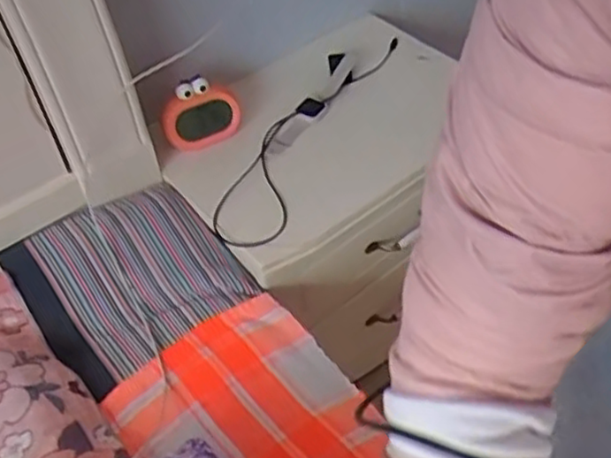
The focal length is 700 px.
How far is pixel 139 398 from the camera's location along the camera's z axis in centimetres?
80.1

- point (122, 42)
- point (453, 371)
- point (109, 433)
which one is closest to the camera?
point (453, 371)

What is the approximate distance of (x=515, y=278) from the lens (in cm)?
30.3

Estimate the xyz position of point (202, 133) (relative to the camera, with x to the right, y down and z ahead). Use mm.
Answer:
(-145, -135, 999)

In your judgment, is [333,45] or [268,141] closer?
[268,141]

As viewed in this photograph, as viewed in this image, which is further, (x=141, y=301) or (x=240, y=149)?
(x=240, y=149)

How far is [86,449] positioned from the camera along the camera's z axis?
0.728m

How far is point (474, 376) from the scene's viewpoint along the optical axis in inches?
13.61

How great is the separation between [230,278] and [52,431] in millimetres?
283

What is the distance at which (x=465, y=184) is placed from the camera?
1.000 feet

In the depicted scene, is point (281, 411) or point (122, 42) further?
point (122, 42)

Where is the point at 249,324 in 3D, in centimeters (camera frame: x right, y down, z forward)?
(-6.8, 11.8, 86.4)

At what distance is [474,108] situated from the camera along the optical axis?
0.293 m

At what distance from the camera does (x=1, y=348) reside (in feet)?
2.568

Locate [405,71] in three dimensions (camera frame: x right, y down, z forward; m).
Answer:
(0.165, -0.260, 1.150)

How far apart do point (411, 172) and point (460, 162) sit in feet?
2.228

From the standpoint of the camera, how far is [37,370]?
786 millimetres

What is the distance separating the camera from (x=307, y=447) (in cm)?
75.4

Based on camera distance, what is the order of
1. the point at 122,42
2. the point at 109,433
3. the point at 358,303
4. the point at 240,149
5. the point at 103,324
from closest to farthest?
the point at 109,433
the point at 103,324
the point at 240,149
the point at 358,303
the point at 122,42

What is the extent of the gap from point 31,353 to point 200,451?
0.816 ft

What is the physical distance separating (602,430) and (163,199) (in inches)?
24.16

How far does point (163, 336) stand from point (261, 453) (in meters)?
0.211
